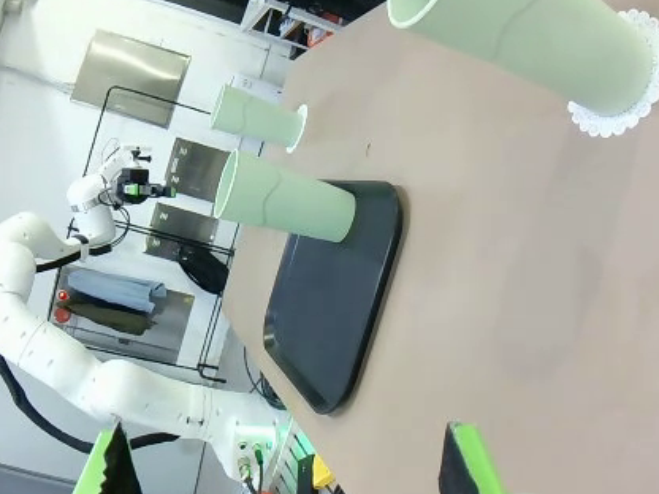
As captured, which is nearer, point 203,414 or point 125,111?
point 203,414

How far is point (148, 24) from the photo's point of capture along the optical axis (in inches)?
159.05

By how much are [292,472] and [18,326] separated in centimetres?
59.1

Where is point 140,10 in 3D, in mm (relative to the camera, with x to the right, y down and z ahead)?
(-1415, -1844, 4003)

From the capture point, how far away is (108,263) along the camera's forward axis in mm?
4195

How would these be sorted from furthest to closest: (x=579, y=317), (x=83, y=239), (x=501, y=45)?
(x=83, y=239)
(x=579, y=317)
(x=501, y=45)

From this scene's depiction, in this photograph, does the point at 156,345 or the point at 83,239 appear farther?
the point at 156,345

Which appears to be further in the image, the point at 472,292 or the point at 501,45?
the point at 472,292

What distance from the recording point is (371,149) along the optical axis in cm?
70.4

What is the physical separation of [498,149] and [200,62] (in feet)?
13.632

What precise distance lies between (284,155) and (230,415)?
0.516m

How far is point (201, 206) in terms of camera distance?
438.7cm

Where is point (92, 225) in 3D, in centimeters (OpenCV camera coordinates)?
(-58.3, -5.8, 133.8)

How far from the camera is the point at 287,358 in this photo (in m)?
0.767

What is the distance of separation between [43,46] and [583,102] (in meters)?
4.356

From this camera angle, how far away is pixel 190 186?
433.1cm

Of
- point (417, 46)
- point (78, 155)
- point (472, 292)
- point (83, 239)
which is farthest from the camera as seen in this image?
point (78, 155)

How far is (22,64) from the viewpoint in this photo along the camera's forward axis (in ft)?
12.209

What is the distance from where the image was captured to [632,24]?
34.0cm

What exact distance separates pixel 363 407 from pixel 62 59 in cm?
416.4

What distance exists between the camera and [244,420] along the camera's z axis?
1.083 m

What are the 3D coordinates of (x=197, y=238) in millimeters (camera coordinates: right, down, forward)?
(-1027, -73, 4399)

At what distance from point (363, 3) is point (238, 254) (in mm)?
1763
